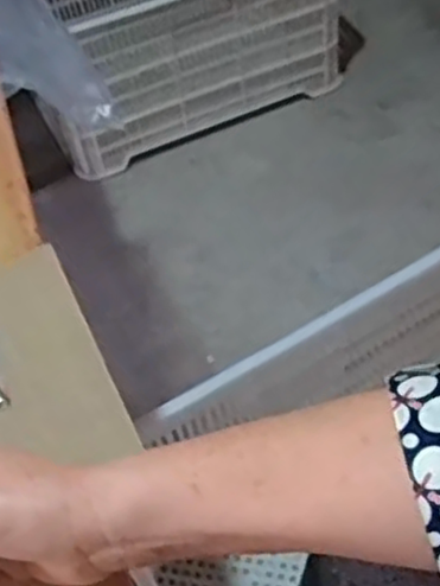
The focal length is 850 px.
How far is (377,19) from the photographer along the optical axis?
1.856 m

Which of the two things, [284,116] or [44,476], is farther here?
[284,116]

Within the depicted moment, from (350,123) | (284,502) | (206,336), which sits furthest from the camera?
(350,123)

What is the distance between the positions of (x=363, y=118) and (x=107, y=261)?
63.9cm

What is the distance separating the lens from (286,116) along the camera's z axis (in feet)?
5.431

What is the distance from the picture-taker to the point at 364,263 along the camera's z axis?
1.533 m

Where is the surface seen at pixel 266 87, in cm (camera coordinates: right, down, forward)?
(9.3, -40.2, 172.6)

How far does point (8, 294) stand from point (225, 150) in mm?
1150

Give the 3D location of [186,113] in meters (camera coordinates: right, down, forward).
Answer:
(-0.063, -0.348, 1.714)

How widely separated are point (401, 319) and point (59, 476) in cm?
84.5

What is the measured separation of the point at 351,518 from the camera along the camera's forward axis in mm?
341

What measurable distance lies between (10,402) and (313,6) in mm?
1309

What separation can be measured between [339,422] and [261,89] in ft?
4.757

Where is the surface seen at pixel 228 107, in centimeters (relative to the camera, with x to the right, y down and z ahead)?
(1.8, -36.4, 173.1)

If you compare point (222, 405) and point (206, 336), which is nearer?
point (222, 405)

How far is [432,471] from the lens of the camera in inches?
12.90

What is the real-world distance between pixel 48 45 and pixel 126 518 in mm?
585

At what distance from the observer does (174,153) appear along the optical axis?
1.747 m

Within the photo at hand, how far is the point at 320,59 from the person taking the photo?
67.92 inches

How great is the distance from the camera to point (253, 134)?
5.415 ft

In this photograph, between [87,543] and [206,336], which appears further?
[206,336]

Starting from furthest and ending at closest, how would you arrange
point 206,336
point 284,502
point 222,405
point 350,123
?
point 350,123 > point 206,336 > point 222,405 > point 284,502

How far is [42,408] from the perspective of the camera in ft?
1.619
